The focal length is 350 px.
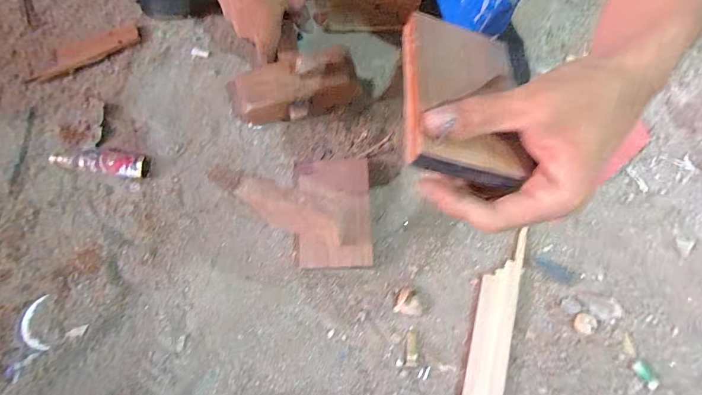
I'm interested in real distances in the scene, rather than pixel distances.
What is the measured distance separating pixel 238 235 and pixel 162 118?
7.02 inches

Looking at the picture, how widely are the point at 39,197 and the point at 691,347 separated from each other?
0.73 meters

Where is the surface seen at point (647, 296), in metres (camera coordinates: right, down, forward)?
(0.307, 0.103, 0.364)

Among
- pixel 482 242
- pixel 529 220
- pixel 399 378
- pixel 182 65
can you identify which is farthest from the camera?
pixel 182 65

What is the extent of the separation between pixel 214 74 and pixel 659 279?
561mm

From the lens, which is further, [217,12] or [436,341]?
[217,12]

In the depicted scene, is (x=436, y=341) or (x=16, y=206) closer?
(x=436, y=341)

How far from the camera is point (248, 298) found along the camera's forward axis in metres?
0.38

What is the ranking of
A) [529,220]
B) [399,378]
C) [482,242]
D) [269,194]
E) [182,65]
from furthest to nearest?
[182,65] > [482,242] > [399,378] > [269,194] > [529,220]

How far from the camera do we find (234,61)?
450mm

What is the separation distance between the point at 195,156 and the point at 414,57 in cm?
29.7

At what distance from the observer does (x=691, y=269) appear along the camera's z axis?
0.37m

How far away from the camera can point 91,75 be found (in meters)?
0.46

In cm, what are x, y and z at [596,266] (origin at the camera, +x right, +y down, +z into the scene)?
(26.2, 7.3, 37.5)

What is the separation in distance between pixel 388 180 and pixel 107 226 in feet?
1.08

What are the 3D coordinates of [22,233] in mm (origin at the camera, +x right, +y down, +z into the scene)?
(-379, 41, 404)

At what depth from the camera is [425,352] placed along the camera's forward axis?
356mm

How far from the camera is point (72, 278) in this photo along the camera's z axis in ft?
1.28

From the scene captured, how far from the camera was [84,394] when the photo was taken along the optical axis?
0.36m

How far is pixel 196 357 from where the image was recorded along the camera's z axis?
0.37 metres

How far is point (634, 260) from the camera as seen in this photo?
37.6 centimetres

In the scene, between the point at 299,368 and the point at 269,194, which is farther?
the point at 299,368

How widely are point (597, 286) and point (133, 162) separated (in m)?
0.53
